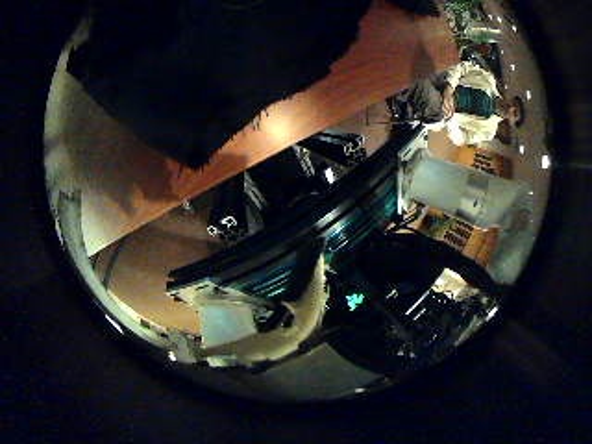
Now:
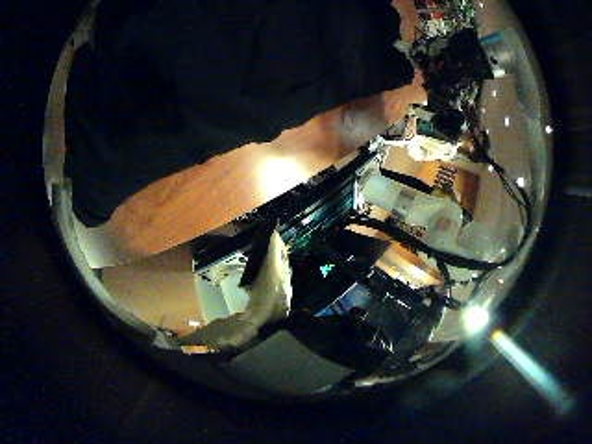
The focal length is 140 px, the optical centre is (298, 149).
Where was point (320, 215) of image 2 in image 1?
[348, 227]
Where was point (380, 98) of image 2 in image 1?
[410, 21]
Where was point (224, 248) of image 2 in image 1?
[197, 270]
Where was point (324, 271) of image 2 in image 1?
[352, 303]
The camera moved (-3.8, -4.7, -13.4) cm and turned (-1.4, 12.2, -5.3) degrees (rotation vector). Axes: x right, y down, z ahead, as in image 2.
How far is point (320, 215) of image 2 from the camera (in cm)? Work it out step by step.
Same point in image 1: (348, 227)
Lens distortion: too large to triangulate
Depth ≈ 34.7 cm
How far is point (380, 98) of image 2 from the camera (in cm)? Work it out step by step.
Same point in image 1: (410, 21)
Lens distortion: too large to triangulate
Depth ≈ 25.8 cm
